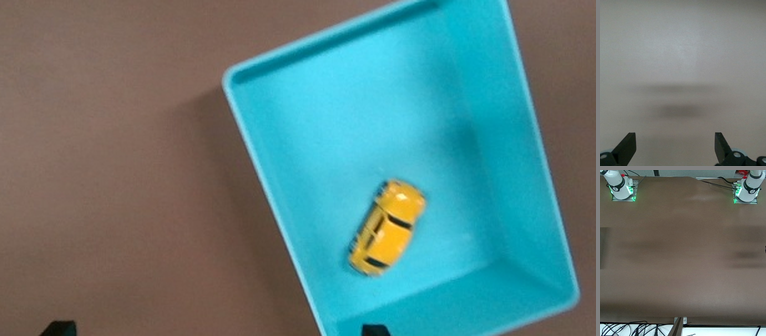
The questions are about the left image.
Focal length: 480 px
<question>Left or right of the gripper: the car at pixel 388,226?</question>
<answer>Right</answer>
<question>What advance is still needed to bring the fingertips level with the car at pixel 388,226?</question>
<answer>Around 0.333 m</answer>
